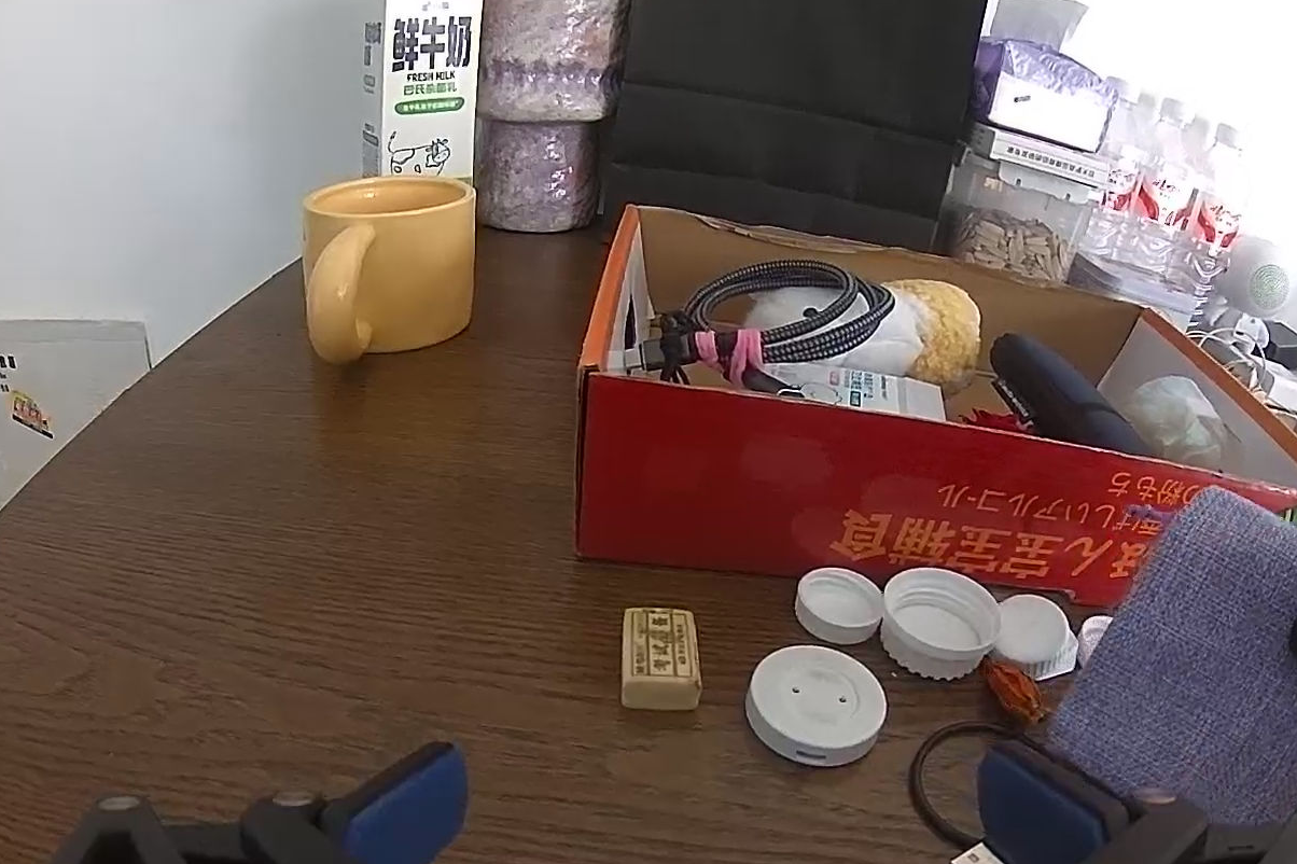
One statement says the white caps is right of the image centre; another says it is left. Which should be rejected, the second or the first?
the second

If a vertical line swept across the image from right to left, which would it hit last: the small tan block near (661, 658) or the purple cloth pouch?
the small tan block

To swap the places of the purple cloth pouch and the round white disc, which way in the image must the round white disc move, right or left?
right

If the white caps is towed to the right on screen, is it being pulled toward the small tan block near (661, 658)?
no

